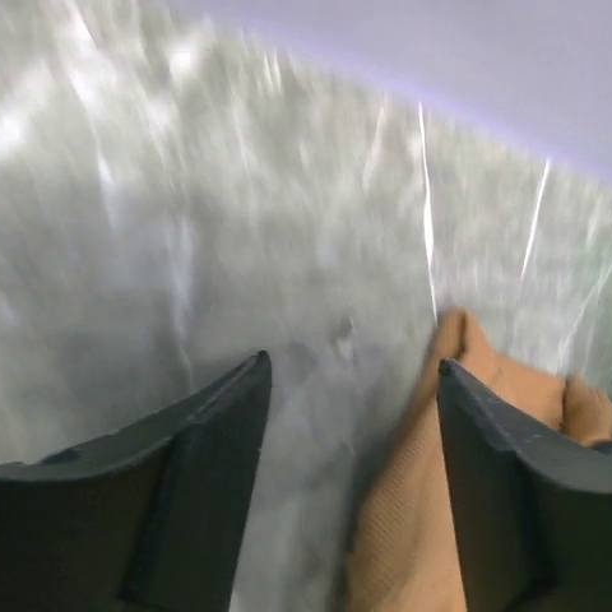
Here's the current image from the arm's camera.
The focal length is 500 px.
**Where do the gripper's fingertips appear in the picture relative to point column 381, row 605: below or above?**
above

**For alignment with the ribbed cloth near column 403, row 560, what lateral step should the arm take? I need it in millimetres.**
17 mm right

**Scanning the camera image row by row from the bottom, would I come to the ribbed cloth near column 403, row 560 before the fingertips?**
yes

